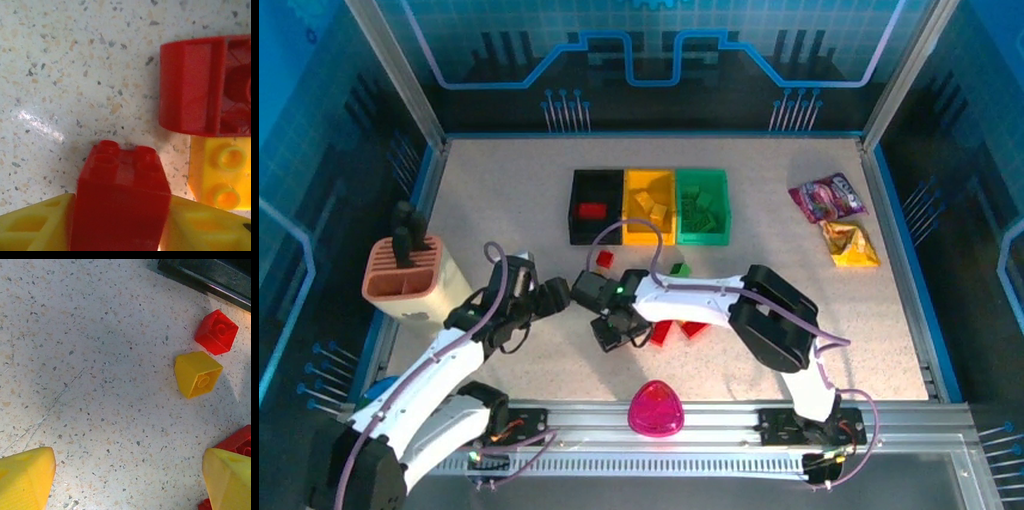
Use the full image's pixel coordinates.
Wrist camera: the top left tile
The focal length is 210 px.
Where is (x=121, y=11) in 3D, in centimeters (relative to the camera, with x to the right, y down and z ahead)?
(-0.2, -4.5, 8.1)

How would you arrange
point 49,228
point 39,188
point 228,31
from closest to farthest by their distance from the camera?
point 49,228 < point 228,31 < point 39,188

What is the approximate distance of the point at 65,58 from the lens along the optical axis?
87mm

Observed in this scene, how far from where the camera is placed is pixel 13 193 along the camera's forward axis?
0.347 ft

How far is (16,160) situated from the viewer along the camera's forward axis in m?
0.101

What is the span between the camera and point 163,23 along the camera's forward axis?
8.2 cm

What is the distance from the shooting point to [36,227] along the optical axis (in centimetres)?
6.9

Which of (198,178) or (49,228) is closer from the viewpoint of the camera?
(49,228)

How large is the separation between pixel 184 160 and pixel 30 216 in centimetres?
6.9

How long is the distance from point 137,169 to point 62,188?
50 mm

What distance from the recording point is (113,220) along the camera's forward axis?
70mm

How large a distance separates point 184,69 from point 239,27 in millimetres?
33

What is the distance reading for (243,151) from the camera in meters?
0.074

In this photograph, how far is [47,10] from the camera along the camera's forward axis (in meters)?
0.082

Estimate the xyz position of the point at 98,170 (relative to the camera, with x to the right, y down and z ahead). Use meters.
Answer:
(-0.009, 0.016, 0.070)

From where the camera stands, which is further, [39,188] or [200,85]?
[39,188]

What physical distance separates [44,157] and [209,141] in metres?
0.075
